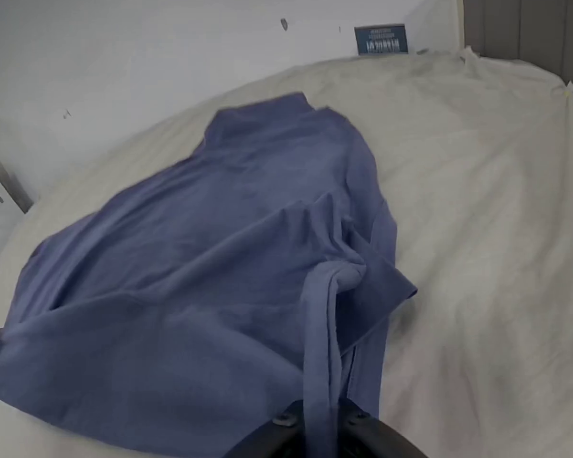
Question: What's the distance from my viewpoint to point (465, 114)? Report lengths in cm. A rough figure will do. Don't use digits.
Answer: twenty-nine centimetres

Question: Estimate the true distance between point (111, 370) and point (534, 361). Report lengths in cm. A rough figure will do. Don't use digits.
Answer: thirty centimetres

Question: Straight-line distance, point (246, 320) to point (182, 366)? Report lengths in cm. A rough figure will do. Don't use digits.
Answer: six centimetres

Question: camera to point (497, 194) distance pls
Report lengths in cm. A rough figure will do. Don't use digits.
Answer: eighteen centimetres

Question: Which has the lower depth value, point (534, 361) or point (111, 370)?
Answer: point (534, 361)

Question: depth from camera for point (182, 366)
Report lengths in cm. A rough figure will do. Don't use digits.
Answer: sixteen centimetres

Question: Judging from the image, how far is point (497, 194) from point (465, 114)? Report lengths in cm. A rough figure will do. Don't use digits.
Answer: seventeen centimetres

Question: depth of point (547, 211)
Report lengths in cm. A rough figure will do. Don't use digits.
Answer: fifteen centimetres

